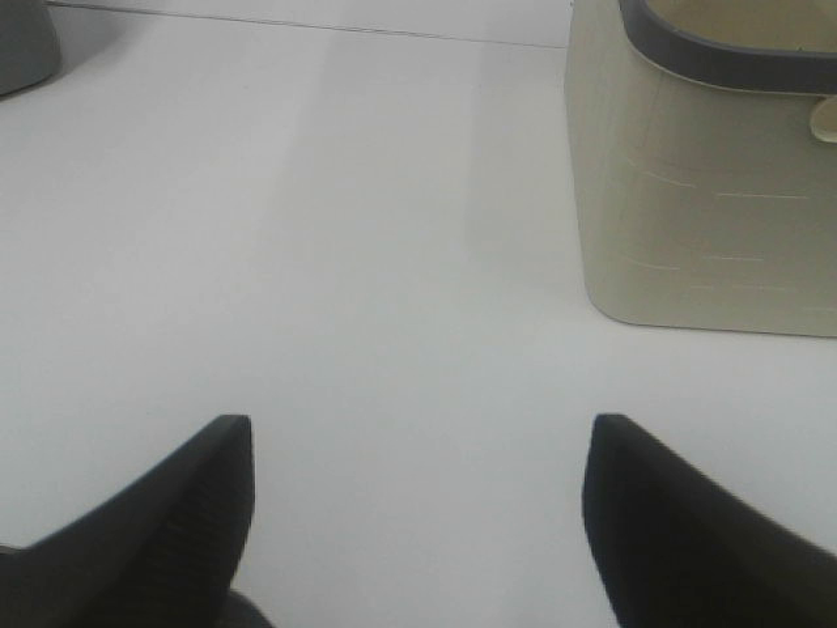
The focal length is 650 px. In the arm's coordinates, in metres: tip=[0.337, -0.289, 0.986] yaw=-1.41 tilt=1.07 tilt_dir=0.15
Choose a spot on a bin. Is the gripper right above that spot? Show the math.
Bin: pixel (706, 196)
Where the gripper would land: below the image
Offset right in the image ≈ 0.159 m
Offset up in the image ≈ 0.208 m
Image right, in the arm's axes = (cos(yaw), sin(yaw)) = (cos(-1.41), sin(-1.41)) = (0.160, -0.987)
Image up, in the arm's axes = (-sin(yaw), cos(yaw)) = (0.987, 0.160)
Move = offset right × image right + offset up × image up = 0.159 × (0.160, -0.987) + 0.208 × (0.987, 0.160) = (0.231, -0.124) m
Goal = tip + move = (0.337, -0.289) + (0.231, -0.124) = (0.568, -0.413) m
Length of the move = √(0.231² + (-0.124)²) = 0.262 m
Lined up (within 0.02 m)? 0.262 ≥ 0.02, so no
